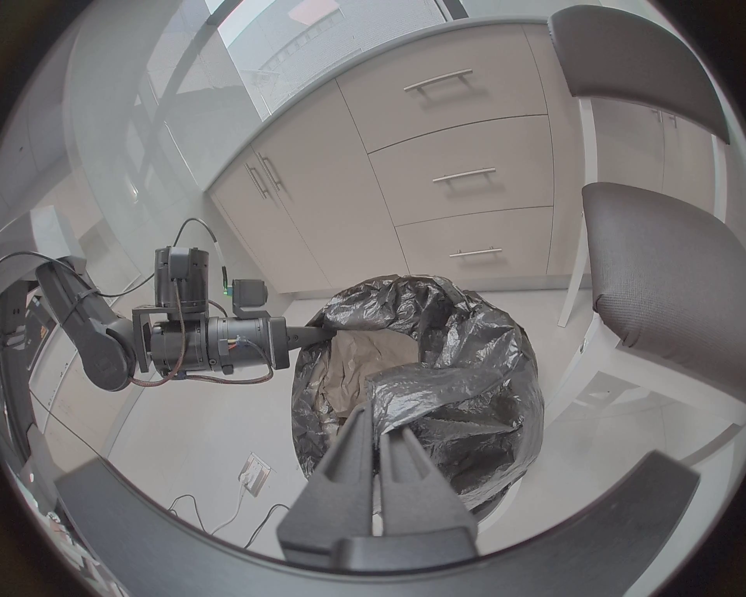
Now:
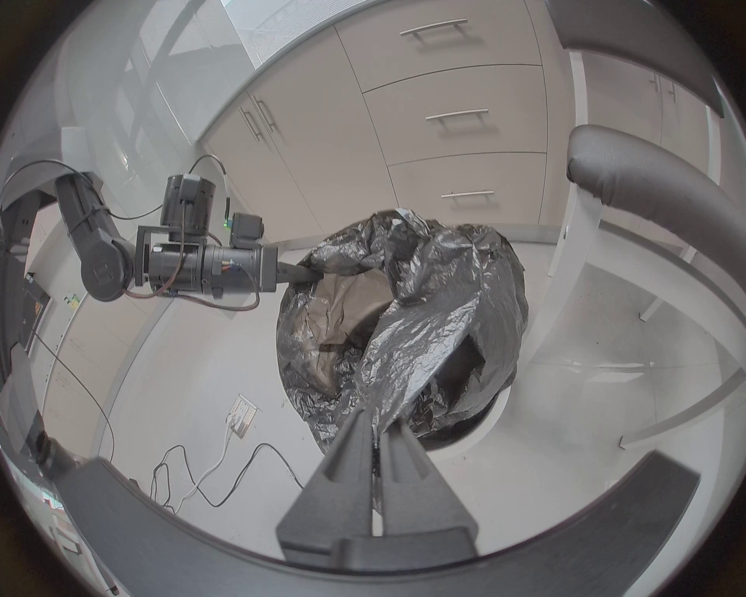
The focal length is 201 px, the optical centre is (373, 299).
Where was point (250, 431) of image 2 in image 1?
[264, 491]
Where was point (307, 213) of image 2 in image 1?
[315, 269]
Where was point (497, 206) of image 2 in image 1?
[506, 262]
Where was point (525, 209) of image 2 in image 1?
[533, 262]
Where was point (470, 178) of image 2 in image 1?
[478, 237]
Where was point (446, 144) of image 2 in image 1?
[453, 204]
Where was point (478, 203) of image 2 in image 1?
[486, 259]
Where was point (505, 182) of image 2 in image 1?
[513, 239]
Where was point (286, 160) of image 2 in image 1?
[294, 218]
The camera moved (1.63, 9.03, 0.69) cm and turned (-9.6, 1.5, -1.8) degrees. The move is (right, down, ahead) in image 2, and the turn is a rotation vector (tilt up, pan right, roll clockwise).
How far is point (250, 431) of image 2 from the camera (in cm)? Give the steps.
In image 1: (264, 491)
Lens distortion: too large to triangulate
Depth by eye: about 48.4 cm
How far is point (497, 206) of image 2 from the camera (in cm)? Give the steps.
In image 1: (506, 262)
Lens distortion: too large to triangulate
Depth by eye: about 51.6 cm
